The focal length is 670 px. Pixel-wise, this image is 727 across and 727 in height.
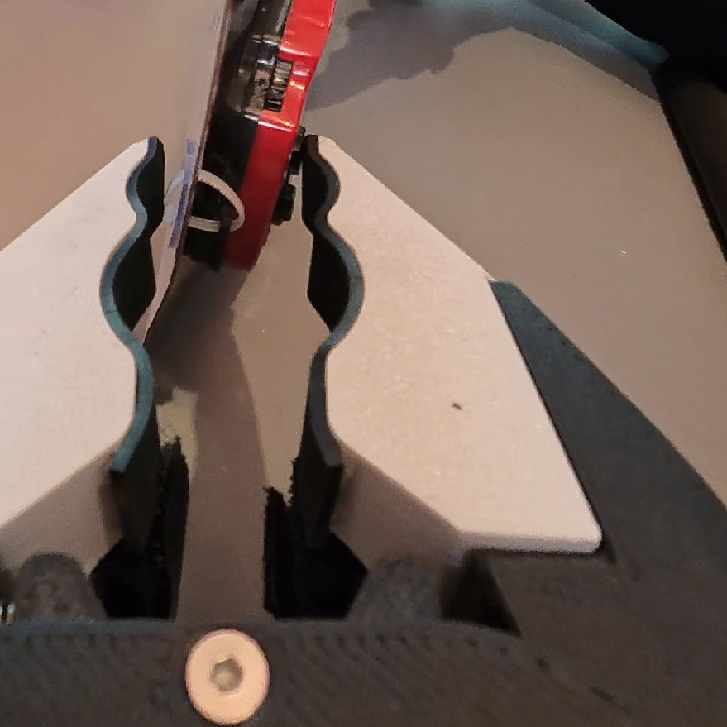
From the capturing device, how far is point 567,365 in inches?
3.48

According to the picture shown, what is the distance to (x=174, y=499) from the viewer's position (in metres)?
0.17

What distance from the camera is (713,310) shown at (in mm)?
310

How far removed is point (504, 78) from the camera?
32.4 cm

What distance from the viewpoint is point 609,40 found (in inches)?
15.52

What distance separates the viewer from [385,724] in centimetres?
5.5

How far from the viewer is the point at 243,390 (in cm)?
19.4

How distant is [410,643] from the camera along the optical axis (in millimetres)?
59
